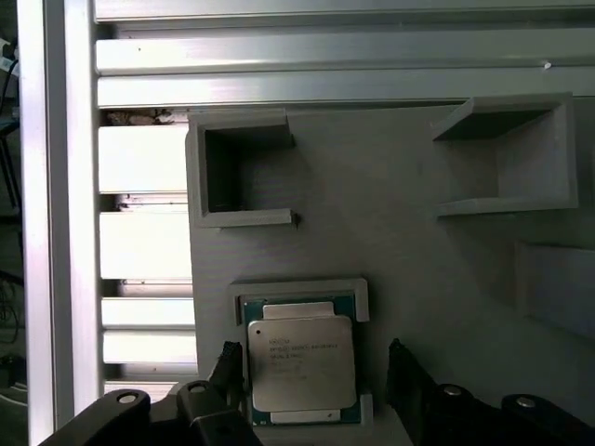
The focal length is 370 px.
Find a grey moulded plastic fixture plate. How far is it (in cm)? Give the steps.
Pixel: (221, 138)
Edges: (238, 113), (242, 226)
Size in the image = sqrt((242 - 238)**2 + (226 - 113)**2) = 113 px
Real size ~ 3.8 cm
Distance = focal length * real size / size in the image = 370 * 3.8 / 113 = 12.4 cm
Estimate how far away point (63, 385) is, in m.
0.174
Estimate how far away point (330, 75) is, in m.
0.165
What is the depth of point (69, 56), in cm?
16.9
